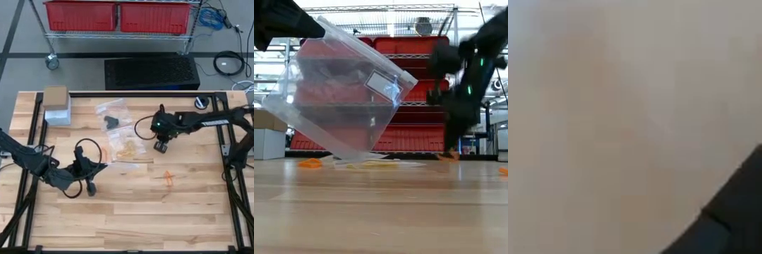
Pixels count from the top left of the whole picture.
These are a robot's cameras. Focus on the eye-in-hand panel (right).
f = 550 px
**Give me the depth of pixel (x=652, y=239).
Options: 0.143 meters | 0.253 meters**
0.143 meters

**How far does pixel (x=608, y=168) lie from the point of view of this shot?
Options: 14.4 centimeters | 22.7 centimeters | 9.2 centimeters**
14.4 centimeters

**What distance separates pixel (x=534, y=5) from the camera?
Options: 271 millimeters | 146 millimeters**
146 millimeters

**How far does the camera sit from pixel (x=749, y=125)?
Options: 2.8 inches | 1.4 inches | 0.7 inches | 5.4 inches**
5.4 inches

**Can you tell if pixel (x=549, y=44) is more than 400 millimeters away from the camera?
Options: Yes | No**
No

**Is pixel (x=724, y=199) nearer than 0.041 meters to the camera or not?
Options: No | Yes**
No

